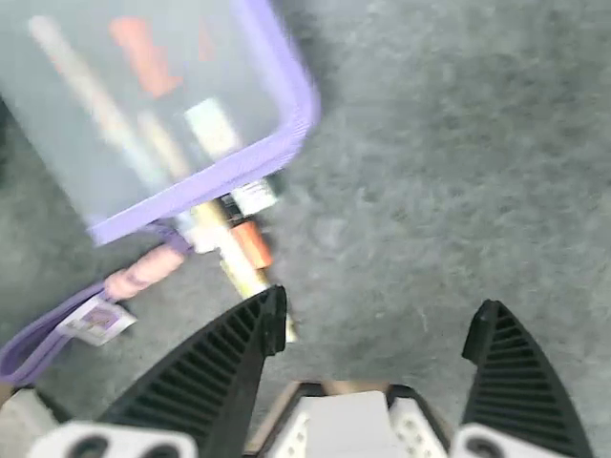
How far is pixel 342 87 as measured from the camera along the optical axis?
0.731 feet

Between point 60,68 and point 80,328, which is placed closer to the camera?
point 60,68

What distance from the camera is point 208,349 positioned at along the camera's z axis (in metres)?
0.10

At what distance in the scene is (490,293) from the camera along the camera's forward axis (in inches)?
9.37

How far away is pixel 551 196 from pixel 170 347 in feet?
0.75

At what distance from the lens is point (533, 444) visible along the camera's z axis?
7.5 centimetres

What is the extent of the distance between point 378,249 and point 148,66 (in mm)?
156

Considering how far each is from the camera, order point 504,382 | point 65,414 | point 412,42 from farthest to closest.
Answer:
1. point 65,414
2. point 412,42
3. point 504,382

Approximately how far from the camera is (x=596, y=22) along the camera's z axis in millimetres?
212

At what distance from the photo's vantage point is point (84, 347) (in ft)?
0.85

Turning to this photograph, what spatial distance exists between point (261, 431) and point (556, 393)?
0.701ft

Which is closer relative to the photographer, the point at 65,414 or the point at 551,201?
the point at 551,201

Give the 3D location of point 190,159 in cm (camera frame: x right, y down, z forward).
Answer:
(-6.7, -3.7, 23.2)

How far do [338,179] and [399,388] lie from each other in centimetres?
12.7

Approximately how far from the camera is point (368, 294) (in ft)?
0.79

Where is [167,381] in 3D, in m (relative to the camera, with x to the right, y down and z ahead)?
(-0.031, 0.031, 0.090)

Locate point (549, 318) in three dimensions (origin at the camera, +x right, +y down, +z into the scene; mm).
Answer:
(129, 49, 239)

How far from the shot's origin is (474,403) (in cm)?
8.5

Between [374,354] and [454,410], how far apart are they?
5.8cm

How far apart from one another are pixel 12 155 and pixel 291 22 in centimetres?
16.9

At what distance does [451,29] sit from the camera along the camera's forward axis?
0.22m

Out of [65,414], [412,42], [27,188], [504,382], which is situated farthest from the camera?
[65,414]

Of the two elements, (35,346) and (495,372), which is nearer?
(495,372)
